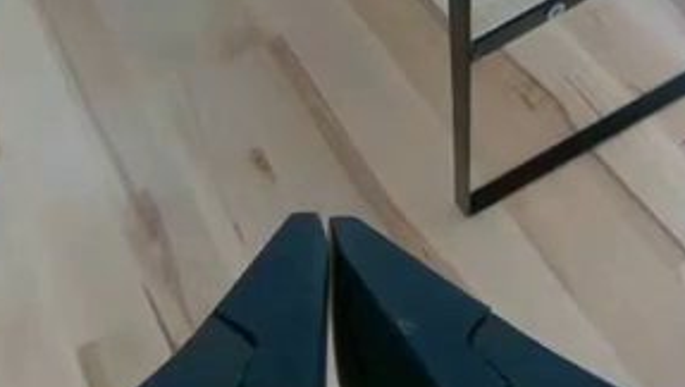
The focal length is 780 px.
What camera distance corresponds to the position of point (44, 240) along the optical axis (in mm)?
418

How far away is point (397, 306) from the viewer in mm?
80

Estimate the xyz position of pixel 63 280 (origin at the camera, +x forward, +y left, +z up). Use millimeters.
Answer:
(407, 149, -46)

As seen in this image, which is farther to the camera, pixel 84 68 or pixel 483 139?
pixel 84 68

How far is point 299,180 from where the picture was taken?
41.6 centimetres

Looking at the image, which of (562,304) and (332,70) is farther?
(332,70)

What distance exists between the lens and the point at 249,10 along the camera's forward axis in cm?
46.6

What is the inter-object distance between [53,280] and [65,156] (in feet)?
0.244

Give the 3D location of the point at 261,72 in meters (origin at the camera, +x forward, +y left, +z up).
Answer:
(0.446, 0.048, 0.070)

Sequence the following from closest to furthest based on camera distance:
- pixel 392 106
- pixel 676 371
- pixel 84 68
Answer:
pixel 676 371, pixel 392 106, pixel 84 68

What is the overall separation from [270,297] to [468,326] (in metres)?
0.019

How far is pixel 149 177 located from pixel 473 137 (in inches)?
6.97

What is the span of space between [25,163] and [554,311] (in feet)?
0.977

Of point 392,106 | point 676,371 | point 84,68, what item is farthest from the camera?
point 84,68

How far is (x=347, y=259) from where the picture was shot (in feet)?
0.302

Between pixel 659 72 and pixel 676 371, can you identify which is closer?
pixel 676 371

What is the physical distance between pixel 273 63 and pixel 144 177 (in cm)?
9.9

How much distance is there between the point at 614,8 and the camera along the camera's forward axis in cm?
43.6

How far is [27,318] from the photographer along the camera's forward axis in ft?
1.314

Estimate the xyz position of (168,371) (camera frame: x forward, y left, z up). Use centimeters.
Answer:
(6.4, 1.4, -1.4)

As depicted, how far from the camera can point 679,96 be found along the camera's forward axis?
410 millimetres

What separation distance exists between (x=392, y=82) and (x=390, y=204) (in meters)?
0.073

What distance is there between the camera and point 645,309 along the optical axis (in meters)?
0.371
